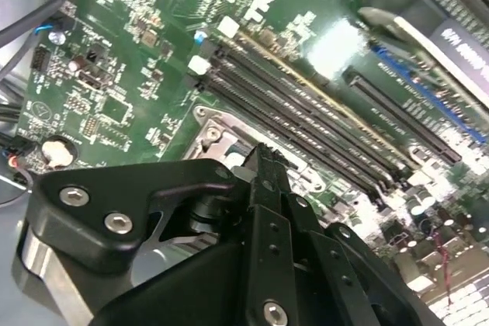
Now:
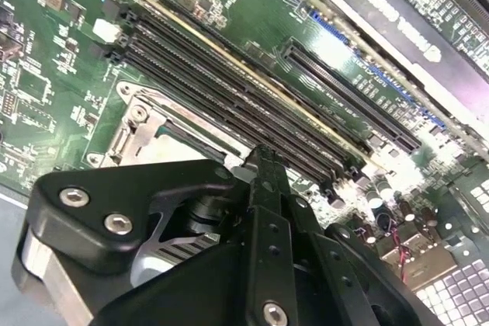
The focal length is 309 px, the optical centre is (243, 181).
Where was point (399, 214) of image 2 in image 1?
[436, 220]
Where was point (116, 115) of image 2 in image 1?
[189, 135]
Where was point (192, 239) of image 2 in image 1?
on the gripper
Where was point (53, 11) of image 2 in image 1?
[146, 47]
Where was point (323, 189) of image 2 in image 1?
[372, 198]
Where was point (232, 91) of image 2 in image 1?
[296, 114]
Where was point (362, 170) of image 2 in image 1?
[408, 181]
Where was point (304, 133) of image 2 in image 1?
[358, 149]
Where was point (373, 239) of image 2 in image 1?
[414, 243]
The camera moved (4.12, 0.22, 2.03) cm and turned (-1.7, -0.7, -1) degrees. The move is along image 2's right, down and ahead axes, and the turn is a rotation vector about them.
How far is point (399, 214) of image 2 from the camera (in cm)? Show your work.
Same point in image 1: (436, 220)
Lens distortion: small
Corrected for the turn = (436, 220) rotated by (1.7, 0.7, 1) degrees = (440, 214)
Parallax in x = 440 − 399 = 41 px
Pixels from centre = 440 − 243 = 197 px
Depth = (focal length × move right − pixels from centre × move ahead) / parallax = (309 × 4.12 − 197 × 2.03) / 41 = (1273.08 − 399.91) / 41 = 873.17 / 41 = 21.3 cm
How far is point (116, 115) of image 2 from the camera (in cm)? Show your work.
Same point in image 1: (189, 135)
Lens distortion: small
Corrected for the turn = (189, 135) rotated by (1.7, 0.7, 1) degrees = (194, 125)
Parallax in x = 194 − 116 = 78 px
Pixels from centre = 194 − 243 = -49 px
Depth = (focal length × move right − pixels from centre × move ahead) / parallax = (309 × 4.12 − (-49) × 2.03) / 78 = (1273.08 − (-99.47)) / 78 = 1372.55 / 78 = 17.6 cm
